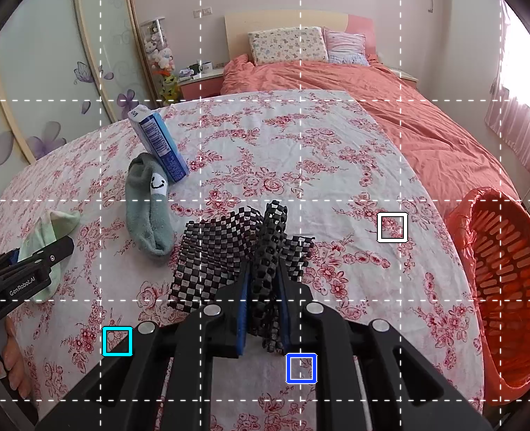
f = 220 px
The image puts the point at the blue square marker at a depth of 9.0 cm.
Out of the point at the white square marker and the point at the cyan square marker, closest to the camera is the point at the cyan square marker.
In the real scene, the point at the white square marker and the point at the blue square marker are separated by 11.5 cm, point to point.
